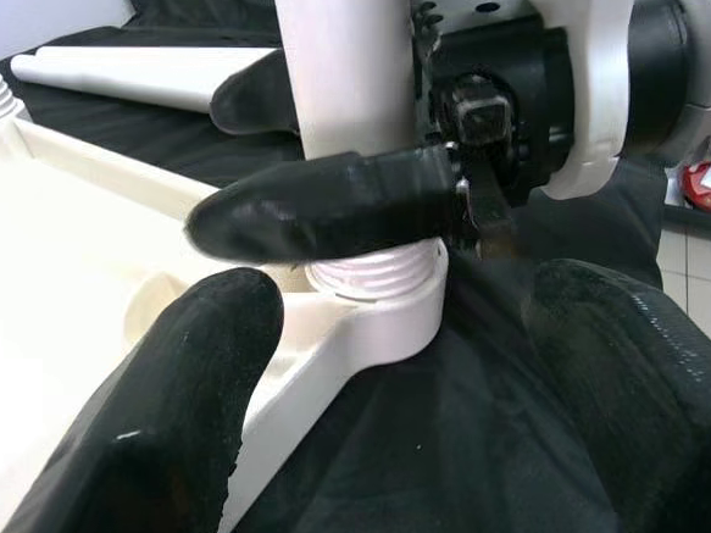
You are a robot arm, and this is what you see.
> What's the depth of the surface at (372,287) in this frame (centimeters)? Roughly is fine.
18
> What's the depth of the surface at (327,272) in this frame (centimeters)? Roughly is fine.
18
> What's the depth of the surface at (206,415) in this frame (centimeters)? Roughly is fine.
7
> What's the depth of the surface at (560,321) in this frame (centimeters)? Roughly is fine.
9
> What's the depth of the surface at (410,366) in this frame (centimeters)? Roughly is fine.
21
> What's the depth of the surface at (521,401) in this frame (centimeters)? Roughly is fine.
19
